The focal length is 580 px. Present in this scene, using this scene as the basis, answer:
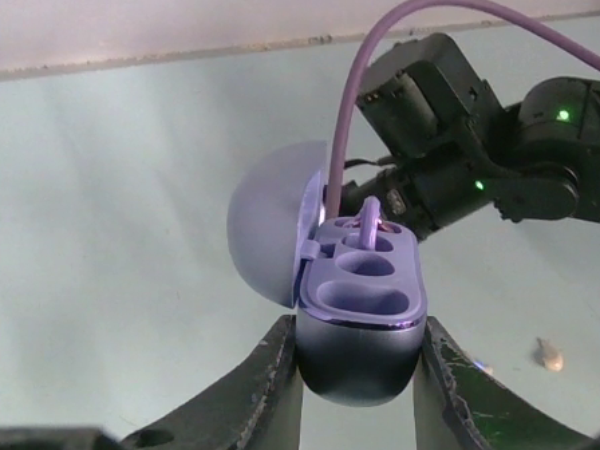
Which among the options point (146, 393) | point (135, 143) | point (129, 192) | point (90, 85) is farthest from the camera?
point (90, 85)

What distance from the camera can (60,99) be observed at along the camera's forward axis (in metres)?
0.61

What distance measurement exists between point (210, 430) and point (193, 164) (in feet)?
1.72

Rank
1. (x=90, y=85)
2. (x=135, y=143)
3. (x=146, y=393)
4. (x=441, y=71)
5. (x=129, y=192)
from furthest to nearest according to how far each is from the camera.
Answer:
(x=90, y=85) > (x=135, y=143) > (x=129, y=192) > (x=146, y=393) > (x=441, y=71)

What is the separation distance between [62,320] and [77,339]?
2.0 centimetres

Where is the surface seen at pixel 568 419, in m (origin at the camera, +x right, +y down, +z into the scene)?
(0.235, 0.171, 0.472)

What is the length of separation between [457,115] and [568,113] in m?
0.07

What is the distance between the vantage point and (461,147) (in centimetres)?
34.9

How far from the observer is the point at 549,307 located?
54.2cm

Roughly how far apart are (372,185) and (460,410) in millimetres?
326

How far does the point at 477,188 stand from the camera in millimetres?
357

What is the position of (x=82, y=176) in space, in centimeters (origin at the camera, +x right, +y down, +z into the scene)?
(-19.7, -4.4, 55.9)

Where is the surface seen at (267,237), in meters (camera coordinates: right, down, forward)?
(-0.006, 0.003, 0.115)

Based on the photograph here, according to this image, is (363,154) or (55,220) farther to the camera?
(363,154)

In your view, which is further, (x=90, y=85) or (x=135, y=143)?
(x=90, y=85)

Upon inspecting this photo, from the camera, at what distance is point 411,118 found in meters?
0.35

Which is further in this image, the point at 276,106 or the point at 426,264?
the point at 276,106

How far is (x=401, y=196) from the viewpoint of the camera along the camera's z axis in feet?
1.27

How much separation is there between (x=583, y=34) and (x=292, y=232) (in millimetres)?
920

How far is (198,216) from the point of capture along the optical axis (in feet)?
1.80

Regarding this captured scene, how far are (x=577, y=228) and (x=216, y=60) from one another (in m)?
0.45

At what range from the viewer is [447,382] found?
9.2cm

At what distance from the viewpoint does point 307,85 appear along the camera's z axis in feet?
2.25
